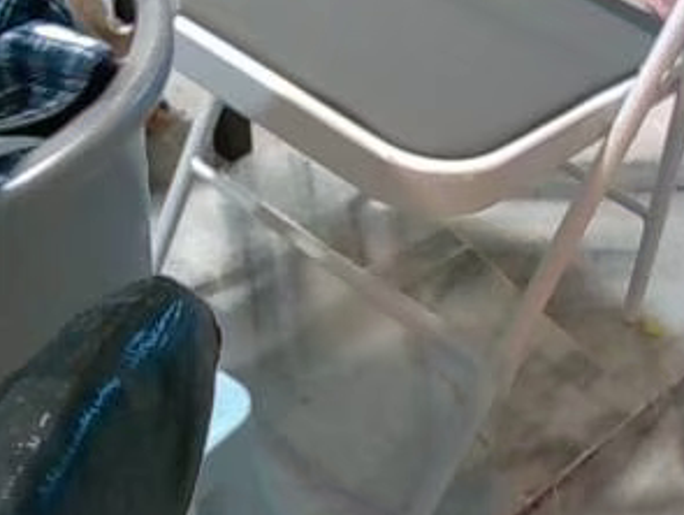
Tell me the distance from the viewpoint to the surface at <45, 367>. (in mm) 79 millimeters
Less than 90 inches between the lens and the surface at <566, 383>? yes
